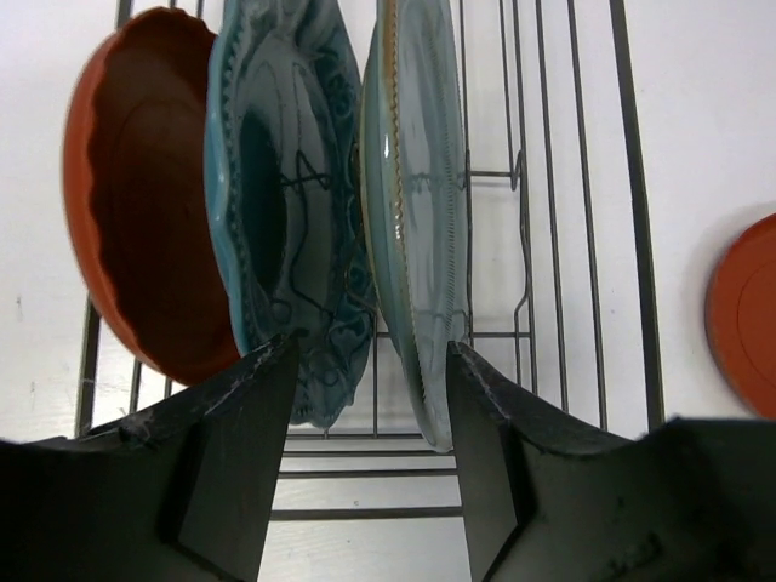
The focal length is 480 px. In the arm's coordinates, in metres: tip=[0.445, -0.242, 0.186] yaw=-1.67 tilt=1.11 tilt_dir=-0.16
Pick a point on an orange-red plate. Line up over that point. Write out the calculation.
Orange-red plate: pixel (742, 287)
Where the gripper would land: (353, 369)
Gap right in the image ≈ 0.287 m
Gap up in the image ≈ 0.067 m
Image right, in the arm's axes = (cos(yaw), sin(yaw)) = (cos(-1.67), sin(-1.67)) = (-0.099, -0.995)
Image up, in the arm's axes = (-sin(yaw), cos(yaw)) = (0.995, -0.099)
Move = gap right × image right + gap up × image up = 0.287 × (-0.099, -0.995) + 0.067 × (0.995, -0.099) = (0.038, -0.292) m
Target = tip + move = (0.445, -0.242) + (0.038, -0.292) = (0.483, -0.534) m
Length of the move = √(0.038² + (-0.292)²) = 0.294 m
Lined up to begin with (within 0.02 m)? 0.294 ≥ 0.02, so no
